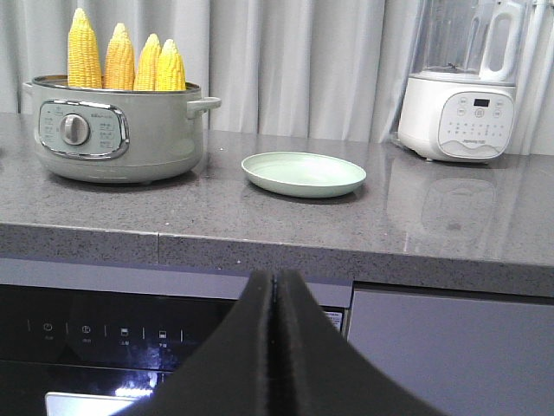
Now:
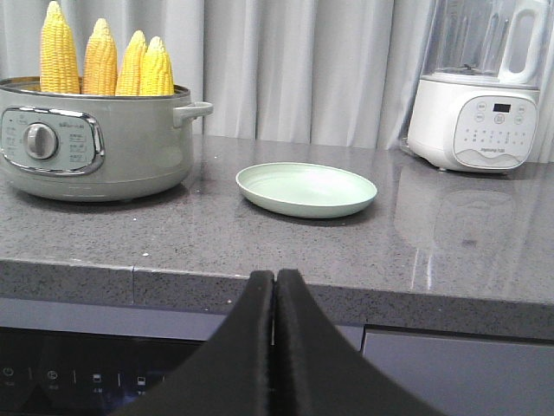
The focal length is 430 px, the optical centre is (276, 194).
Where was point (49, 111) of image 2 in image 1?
[80, 103]
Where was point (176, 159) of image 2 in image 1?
[188, 148]
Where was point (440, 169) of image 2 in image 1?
[426, 159]
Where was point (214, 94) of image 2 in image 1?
[218, 91]
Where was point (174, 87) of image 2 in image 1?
[186, 84]
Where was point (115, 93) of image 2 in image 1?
[133, 89]
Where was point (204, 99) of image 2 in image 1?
[210, 95]
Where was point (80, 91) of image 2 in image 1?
[103, 87]
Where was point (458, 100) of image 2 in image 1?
[442, 96]
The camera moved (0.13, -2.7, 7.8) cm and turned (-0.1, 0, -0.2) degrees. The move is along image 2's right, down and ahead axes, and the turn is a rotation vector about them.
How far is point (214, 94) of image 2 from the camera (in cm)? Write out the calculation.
In image 1: (218, 91)
Lens distortion: small
With the camera's turn undone = (218, 91) rotated by (0.1, 0, 0.2) degrees = (218, 90)
Parallax in x = 218 − 214 = 4 px, too small to triangulate
Estimated depth ≈ 100.0 cm
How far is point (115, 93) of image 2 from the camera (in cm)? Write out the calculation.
In image 1: (133, 89)
Lens distortion: small
With the camera's turn undone = (133, 89) rotated by (0.1, 0, 0.2) degrees = (133, 88)
Parallax in x = 133 − 115 = 18 px
Pixels from centre = 133 − 276 = -143 px
Depth = (focal length × move right − pixels from centre × move ahead) ÷ parallax = (430 × 0.13 − (-143) × 7.8) ÷ 18 = (55.9 − (-1115.4)) ÷ 18 = 1171.3 ÷ 18 = 65.1 cm
